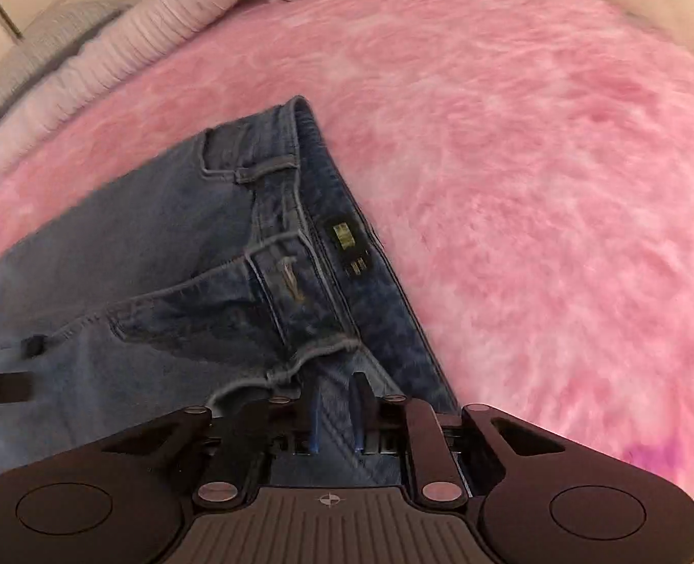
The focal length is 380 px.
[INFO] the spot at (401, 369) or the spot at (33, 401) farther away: The spot at (33, 401)
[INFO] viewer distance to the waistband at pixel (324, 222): 25 centimetres
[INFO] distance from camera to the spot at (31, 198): 46 centimetres
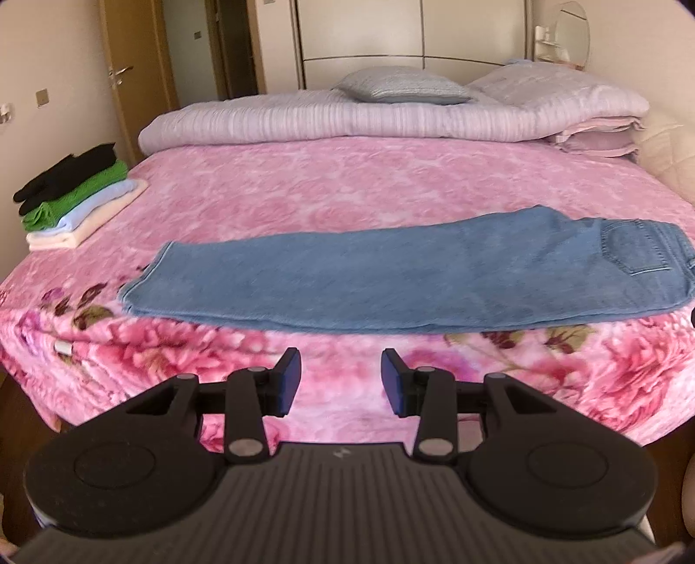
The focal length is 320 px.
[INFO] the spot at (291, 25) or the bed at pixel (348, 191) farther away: The spot at (291, 25)
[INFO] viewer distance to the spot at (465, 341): 32 centimetres
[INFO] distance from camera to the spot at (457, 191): 64 centimetres
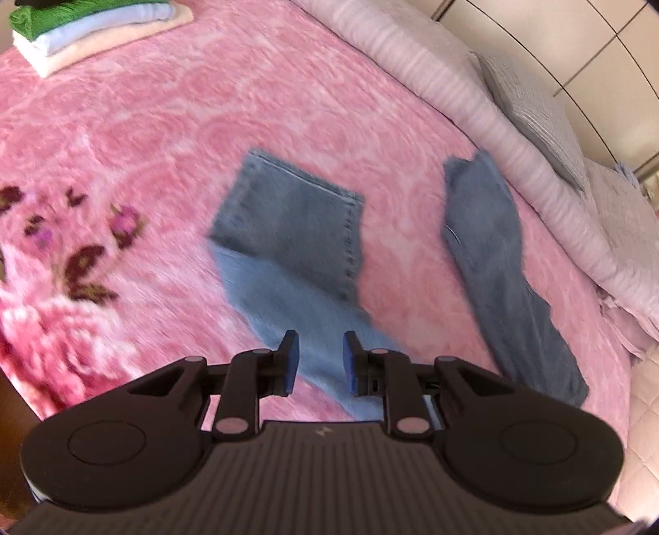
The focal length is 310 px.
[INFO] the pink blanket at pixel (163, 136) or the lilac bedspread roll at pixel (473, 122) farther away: The lilac bedspread roll
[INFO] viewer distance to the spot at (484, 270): 43 centimetres
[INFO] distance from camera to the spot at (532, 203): 64 centimetres
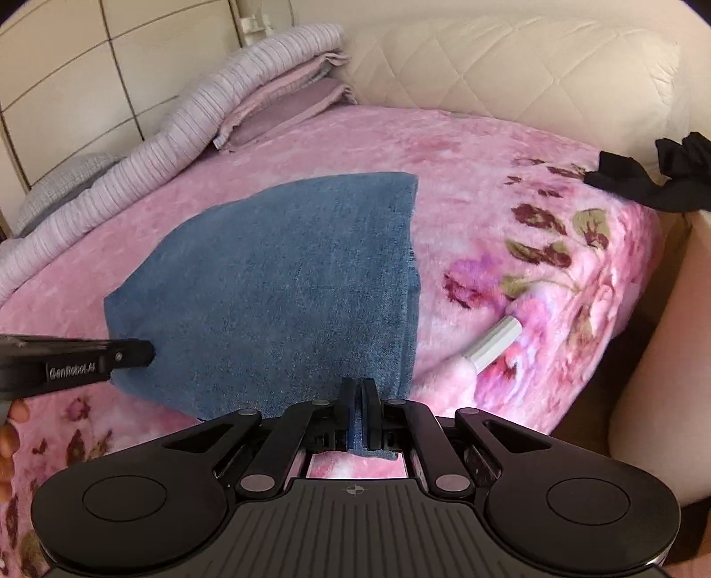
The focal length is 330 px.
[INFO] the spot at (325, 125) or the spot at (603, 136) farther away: The spot at (325, 125)
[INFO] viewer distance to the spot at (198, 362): 20 centimetres
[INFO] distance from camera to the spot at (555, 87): 41 centimetres
